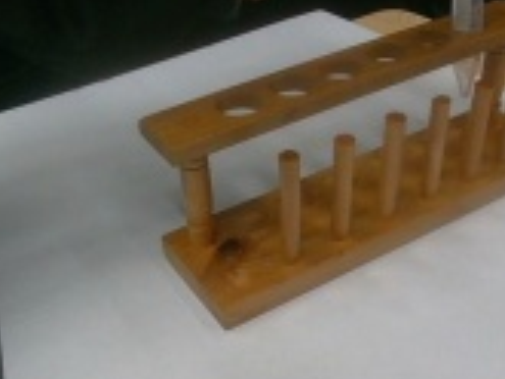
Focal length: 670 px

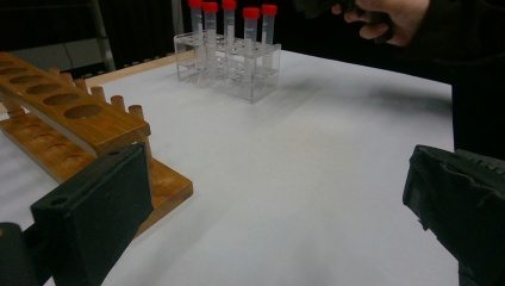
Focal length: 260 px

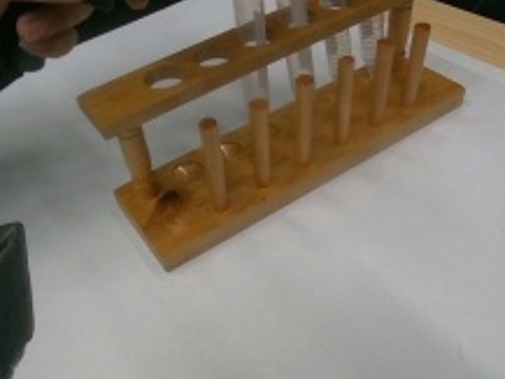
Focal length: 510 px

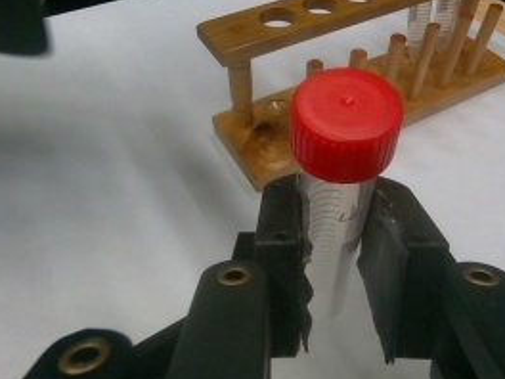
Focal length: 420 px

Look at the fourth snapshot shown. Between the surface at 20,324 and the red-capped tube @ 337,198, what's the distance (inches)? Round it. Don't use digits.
Eight inches.
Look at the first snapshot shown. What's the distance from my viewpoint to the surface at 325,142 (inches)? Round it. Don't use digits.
Eighteen inches.
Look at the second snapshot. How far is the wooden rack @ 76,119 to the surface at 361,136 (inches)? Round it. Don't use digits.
Twelve inches.
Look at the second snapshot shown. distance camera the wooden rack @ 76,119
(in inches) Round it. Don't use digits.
Six inches.
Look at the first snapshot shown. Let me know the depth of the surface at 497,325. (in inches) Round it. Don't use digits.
Twelve inches.
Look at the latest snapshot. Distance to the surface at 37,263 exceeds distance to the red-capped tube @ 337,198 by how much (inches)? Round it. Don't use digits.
Six inches.
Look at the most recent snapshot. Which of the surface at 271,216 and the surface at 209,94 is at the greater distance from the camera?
The surface at 209,94.
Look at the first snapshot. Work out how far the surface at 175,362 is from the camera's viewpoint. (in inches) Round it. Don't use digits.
Twelve inches.
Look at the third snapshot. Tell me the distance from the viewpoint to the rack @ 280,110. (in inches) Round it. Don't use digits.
Fourteen inches.
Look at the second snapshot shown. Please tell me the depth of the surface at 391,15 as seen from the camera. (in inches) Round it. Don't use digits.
Thirteen inches.
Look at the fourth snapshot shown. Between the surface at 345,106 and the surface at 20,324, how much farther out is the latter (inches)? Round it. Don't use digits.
Six inches.
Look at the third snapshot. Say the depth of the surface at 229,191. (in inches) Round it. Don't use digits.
Twelve inches.
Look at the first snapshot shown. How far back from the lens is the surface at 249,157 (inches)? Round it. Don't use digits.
Seventeen inches.
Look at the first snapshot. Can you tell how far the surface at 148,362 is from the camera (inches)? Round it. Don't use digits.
Twelve inches.
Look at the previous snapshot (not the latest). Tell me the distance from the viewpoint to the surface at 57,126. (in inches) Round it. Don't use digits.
Fifteen inches.
